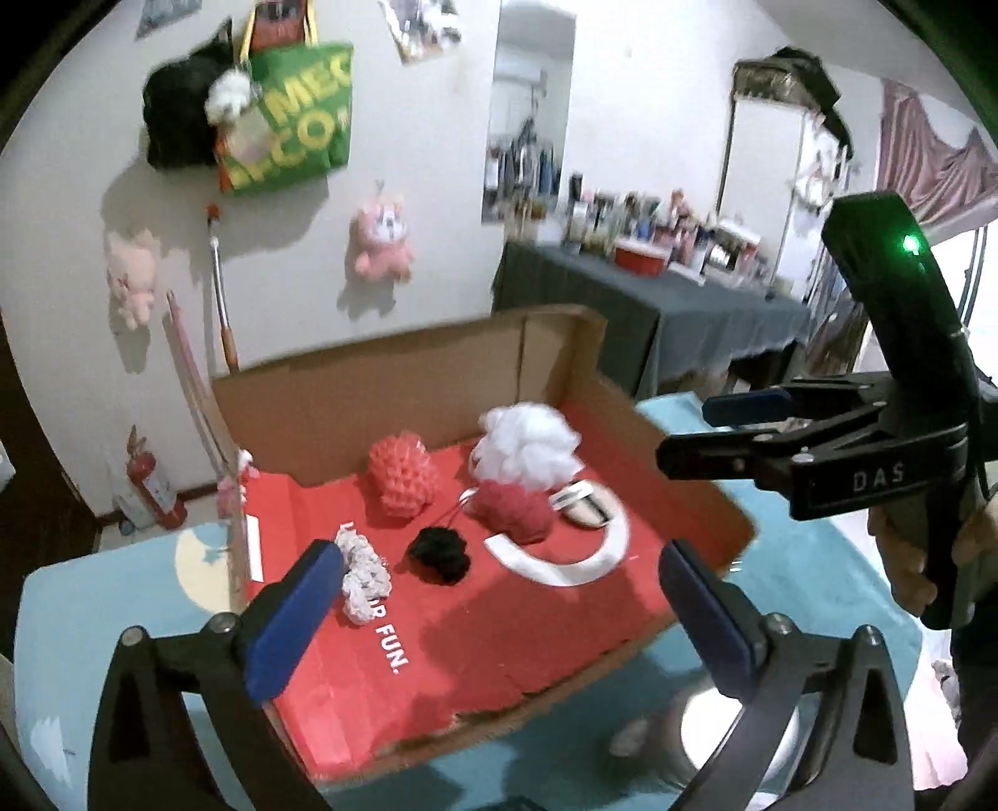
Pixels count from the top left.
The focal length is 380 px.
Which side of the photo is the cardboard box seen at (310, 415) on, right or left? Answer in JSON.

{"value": "left"}

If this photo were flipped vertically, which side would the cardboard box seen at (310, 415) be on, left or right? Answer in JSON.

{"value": "left"}

